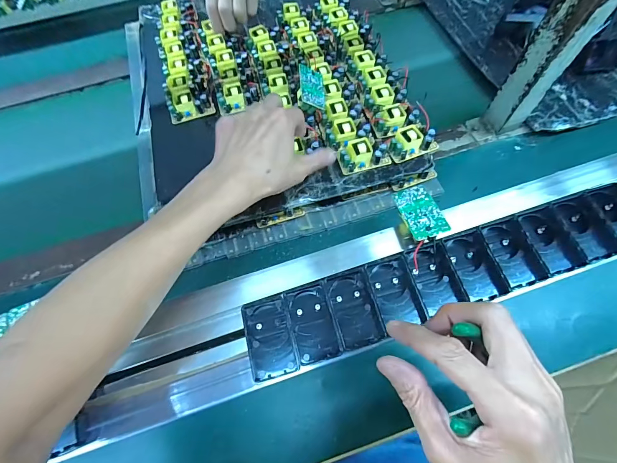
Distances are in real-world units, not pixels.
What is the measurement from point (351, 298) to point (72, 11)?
0.716m

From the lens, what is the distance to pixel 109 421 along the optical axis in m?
0.289

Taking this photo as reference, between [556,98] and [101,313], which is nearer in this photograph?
[101,313]

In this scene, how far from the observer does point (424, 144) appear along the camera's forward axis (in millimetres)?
394

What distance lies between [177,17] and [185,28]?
29mm

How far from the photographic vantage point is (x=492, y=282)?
317 millimetres

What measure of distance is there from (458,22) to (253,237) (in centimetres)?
53.1

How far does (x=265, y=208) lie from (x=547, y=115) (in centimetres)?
43.6

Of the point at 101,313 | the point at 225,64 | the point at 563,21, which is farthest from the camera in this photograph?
the point at 225,64

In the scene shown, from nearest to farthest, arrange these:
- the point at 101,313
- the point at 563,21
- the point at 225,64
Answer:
the point at 101,313 < the point at 563,21 < the point at 225,64

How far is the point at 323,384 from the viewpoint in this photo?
1.148 ft

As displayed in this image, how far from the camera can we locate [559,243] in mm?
327

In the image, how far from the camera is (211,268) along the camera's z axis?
1.316 feet

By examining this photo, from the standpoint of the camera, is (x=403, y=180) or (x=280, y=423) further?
(x=403, y=180)

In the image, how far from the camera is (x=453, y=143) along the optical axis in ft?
1.507

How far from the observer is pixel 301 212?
0.412 meters

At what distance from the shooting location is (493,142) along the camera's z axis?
0.461 m

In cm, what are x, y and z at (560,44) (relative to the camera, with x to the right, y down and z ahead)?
(27.2, -20.2, 33.6)

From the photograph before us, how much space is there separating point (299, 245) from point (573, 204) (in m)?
0.313

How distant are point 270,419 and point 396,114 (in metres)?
0.393

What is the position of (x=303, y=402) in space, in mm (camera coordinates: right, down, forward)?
(-5, 188, 343)

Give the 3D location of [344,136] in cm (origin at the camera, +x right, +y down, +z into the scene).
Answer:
(4.6, -12.2, 39.9)

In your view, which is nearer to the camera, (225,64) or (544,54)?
(544,54)
